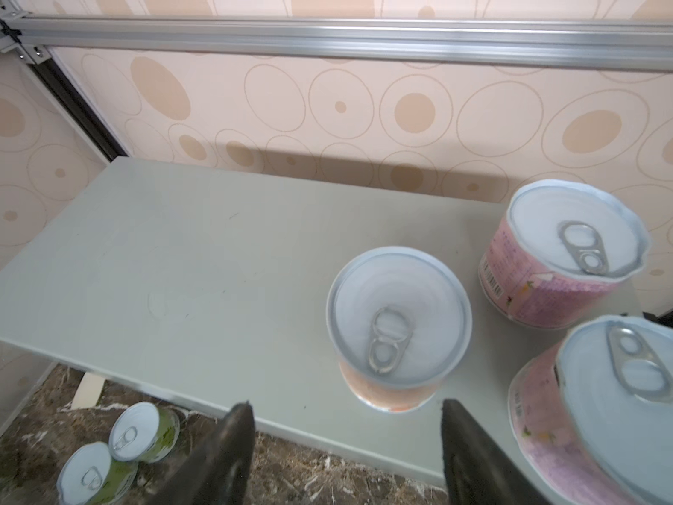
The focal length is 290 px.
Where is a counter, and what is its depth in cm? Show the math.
Pixel: (158, 267)
Endpoints: (264, 431), (314, 181)
Apparent span = sqrt((314 - 264)**2 + (431 - 181)**2) = 255 px
Actual span ~ 21.0 cm
Distance = focal length * actual span / apparent span = 290 * 21.0 / 255 = 23.9 cm
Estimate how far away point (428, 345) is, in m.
0.141
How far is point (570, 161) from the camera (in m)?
0.399
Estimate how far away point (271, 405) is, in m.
0.187
